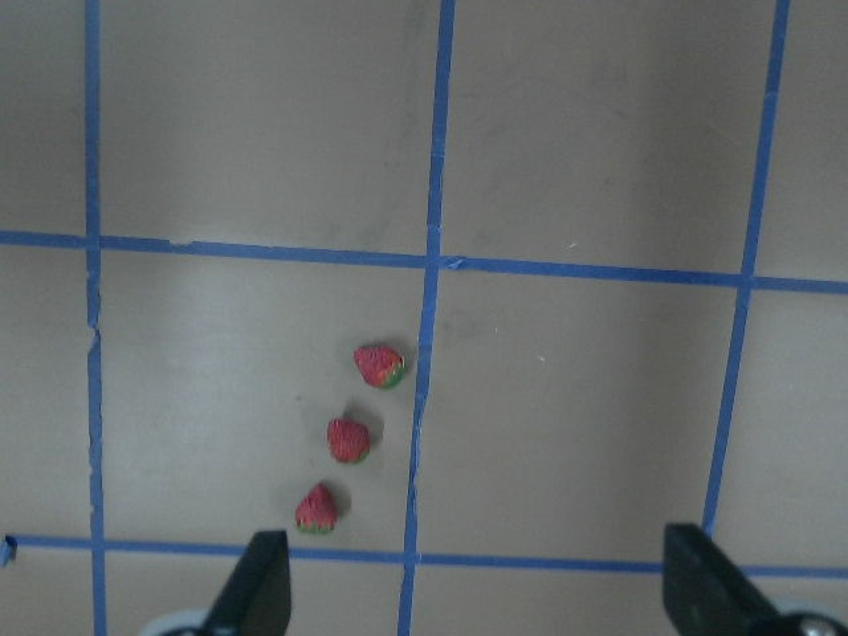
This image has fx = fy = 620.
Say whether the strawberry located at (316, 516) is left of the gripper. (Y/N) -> Y
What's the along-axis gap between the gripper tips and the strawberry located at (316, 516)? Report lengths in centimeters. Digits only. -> 28.4
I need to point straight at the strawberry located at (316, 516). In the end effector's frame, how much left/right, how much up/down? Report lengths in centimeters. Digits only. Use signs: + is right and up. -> [-9.7, -11.8]
